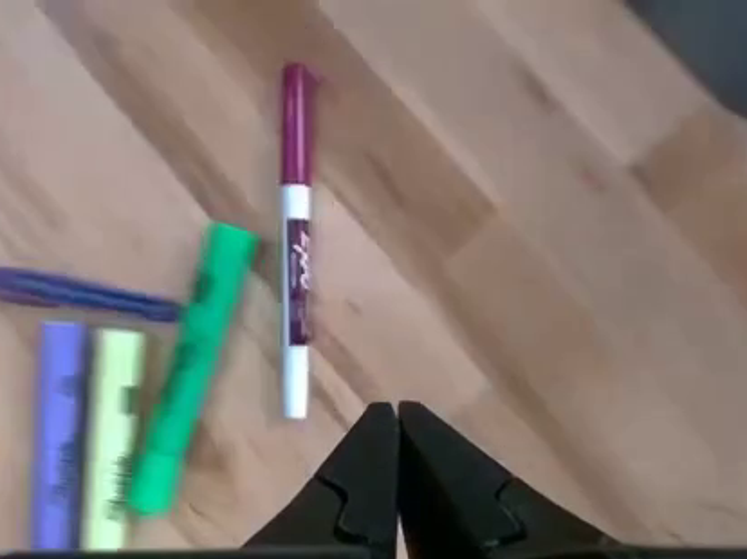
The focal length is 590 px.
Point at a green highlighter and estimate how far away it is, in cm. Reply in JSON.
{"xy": [228, 255], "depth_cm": 22.7}
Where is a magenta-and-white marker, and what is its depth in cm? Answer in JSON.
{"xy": [300, 82], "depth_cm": 23.0}
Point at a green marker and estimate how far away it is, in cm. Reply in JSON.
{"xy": [119, 348], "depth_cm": 23.3}
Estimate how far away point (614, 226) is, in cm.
21.9
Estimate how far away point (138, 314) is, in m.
0.242
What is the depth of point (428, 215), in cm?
22.9
